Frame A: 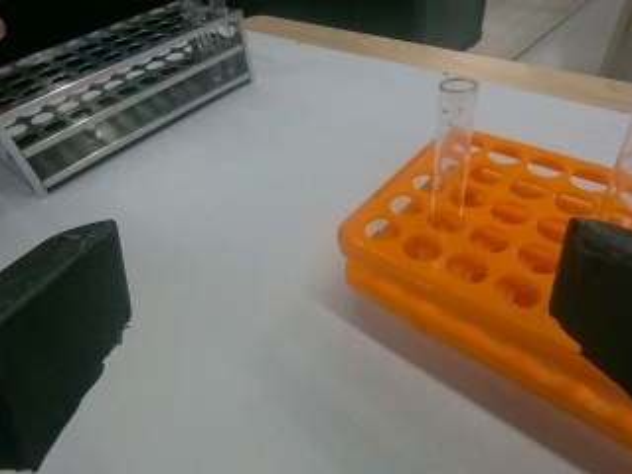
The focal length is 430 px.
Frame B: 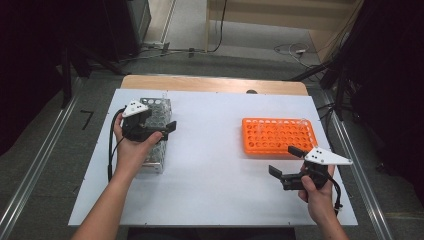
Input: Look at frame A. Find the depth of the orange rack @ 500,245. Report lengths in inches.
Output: 7.9 inches
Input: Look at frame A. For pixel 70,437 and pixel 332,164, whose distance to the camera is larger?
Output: pixel 332,164
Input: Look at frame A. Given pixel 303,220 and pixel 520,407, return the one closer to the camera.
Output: pixel 520,407
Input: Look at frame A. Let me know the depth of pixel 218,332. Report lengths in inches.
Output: 9.4 inches
